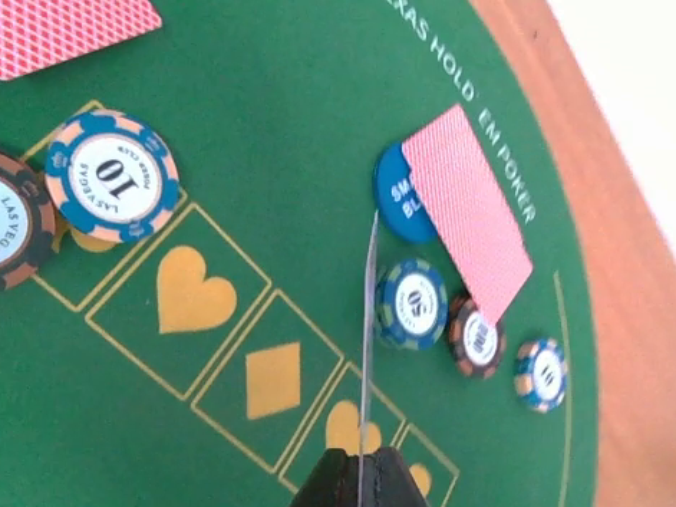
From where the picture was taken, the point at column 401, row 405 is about 250 millimetres away.
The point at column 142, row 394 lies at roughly 182 millimetres from the camera.
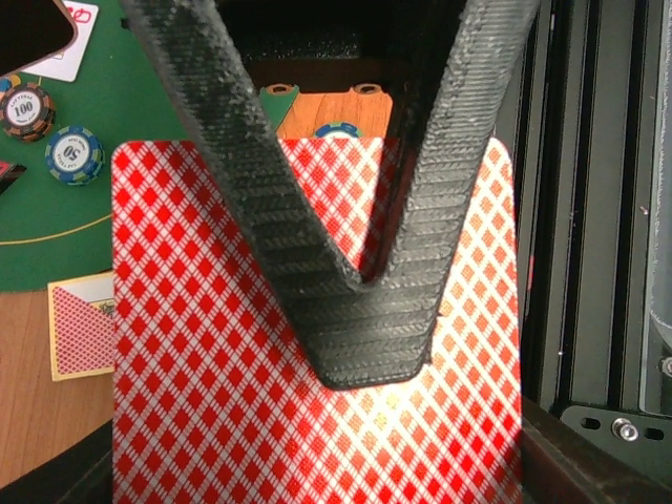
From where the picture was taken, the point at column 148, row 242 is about 62 millimetres away.
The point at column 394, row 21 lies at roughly 82 millimetres from the camera.
